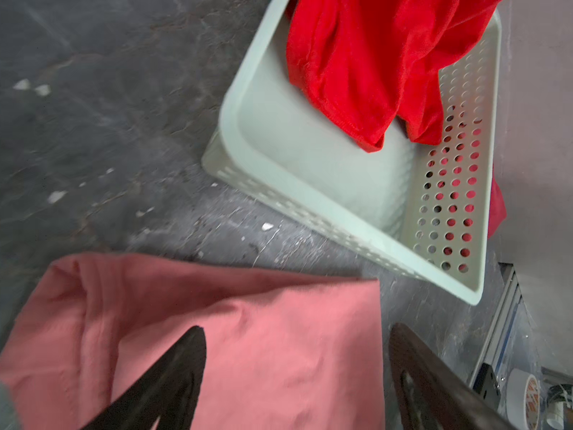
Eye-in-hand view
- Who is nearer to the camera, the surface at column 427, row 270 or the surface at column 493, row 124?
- The surface at column 427, row 270 sits closer.
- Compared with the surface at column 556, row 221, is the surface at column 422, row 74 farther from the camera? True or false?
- false
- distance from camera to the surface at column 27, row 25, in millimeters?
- Looks like 126 mm.
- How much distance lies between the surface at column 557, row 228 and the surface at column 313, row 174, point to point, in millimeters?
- That's roughly 496 mm.
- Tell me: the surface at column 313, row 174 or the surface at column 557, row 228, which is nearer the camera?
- That's the surface at column 313, row 174.
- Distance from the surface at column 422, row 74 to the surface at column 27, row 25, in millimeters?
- I'd say 293 mm.
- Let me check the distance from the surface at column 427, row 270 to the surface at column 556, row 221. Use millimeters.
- roughly 445 mm
